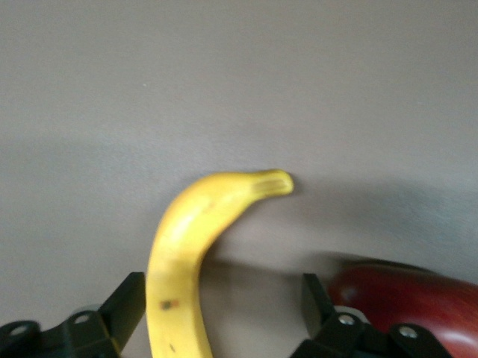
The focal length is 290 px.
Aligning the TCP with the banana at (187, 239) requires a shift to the left.
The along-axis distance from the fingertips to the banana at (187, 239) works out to 1.8 cm.
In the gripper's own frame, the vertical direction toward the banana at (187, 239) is up.
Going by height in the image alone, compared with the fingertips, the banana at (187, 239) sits higher.
